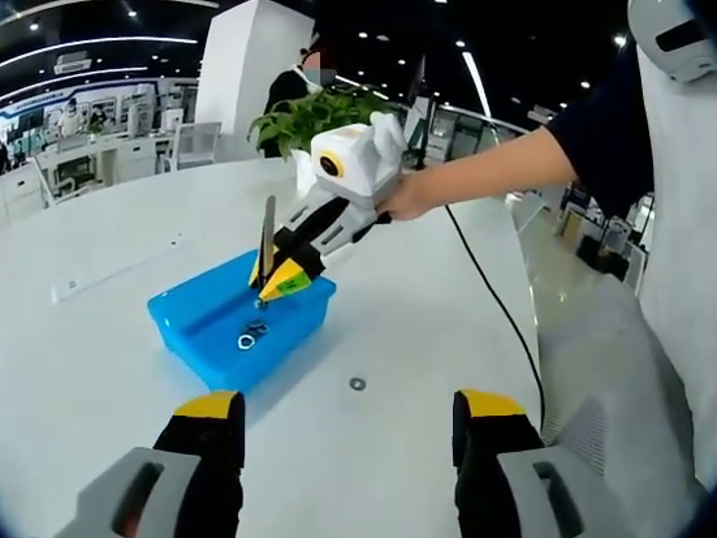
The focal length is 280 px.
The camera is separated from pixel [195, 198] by 600 mm.
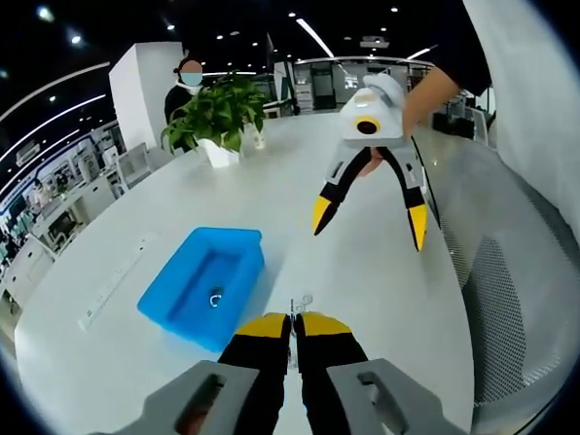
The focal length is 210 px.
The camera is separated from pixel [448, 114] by 3452 mm.
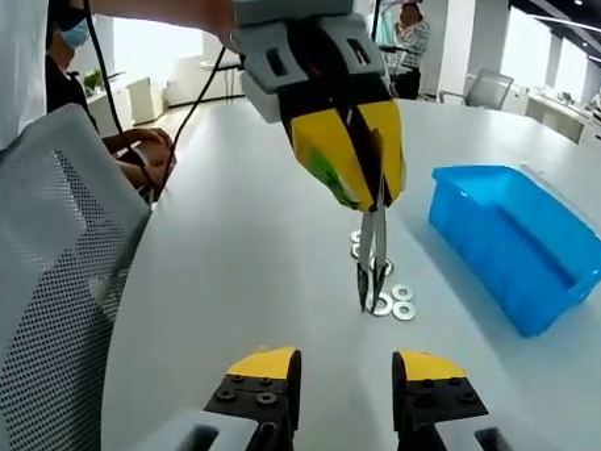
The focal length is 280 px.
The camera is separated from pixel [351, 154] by 110 mm.
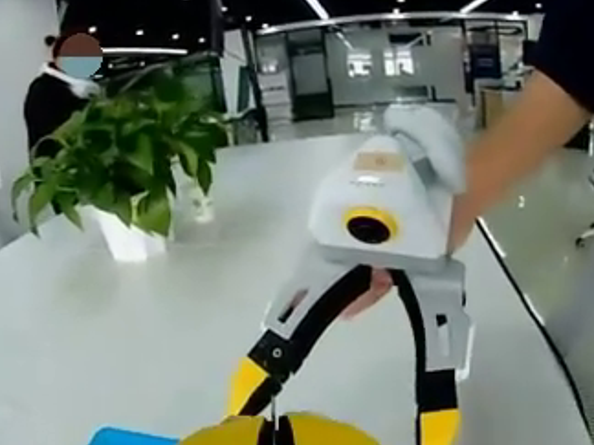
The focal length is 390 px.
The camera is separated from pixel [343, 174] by 187 mm.
